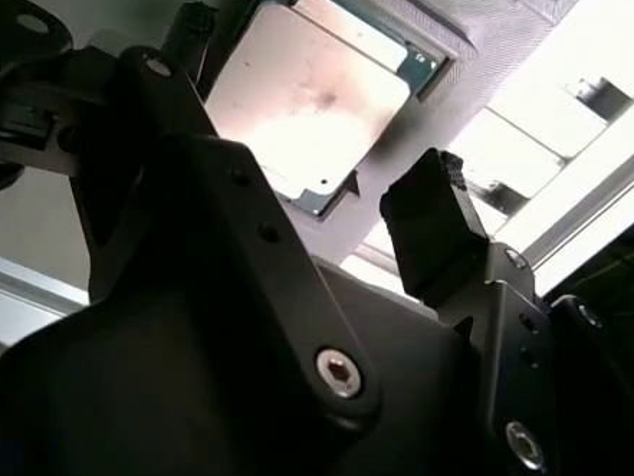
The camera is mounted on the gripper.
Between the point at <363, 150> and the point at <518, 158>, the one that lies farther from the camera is the point at <518, 158>.
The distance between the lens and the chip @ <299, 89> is 13.9 centimetres.
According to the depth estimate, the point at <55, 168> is 10.8 centimetres from the camera.
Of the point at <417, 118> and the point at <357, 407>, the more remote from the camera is the point at <417, 118>.
